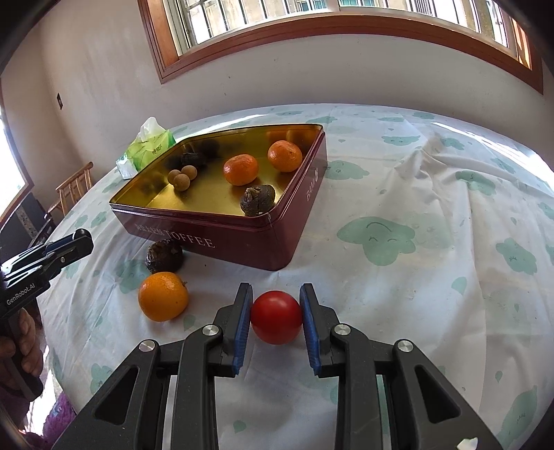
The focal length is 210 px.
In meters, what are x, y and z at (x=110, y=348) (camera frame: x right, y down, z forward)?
(-0.146, 0.100, 0.126)

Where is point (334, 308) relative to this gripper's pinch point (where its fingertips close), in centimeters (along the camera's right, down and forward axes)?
(3.6, 1.0, -0.2)

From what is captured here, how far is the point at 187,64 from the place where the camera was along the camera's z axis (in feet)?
1.943

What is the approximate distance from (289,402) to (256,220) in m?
0.109

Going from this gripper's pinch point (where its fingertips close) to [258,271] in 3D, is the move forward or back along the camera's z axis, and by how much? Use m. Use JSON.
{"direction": "forward", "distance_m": 0.031}

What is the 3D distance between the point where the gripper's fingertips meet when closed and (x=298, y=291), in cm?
1.8

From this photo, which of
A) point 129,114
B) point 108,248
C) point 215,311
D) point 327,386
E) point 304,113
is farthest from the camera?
point 129,114

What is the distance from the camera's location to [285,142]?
235 millimetres

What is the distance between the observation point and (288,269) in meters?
0.156

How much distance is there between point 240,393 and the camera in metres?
0.098

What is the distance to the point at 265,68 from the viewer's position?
54.9 cm

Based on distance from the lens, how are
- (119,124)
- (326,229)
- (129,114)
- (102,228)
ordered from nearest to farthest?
1. (326,229)
2. (102,228)
3. (129,114)
4. (119,124)

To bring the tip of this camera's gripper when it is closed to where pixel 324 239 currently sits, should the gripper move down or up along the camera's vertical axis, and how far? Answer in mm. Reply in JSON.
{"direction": "up", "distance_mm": 34}

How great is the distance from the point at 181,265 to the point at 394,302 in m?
0.174

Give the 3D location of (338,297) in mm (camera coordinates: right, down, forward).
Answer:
(41, 41, 132)

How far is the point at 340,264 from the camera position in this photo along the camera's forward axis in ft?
0.489

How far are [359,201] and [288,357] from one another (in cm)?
15.1

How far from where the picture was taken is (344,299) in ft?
0.427

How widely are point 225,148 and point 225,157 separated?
0.017 meters

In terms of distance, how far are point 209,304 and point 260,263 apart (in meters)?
0.049

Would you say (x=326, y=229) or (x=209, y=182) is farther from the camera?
(x=209, y=182)

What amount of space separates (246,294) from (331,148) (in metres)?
0.254

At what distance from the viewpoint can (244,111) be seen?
551 mm

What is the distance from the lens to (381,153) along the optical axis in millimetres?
254

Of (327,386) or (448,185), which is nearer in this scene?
(327,386)

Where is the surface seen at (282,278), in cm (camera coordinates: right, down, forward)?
(0.4, 3.0, 15.1)

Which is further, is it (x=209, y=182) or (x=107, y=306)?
(x=209, y=182)
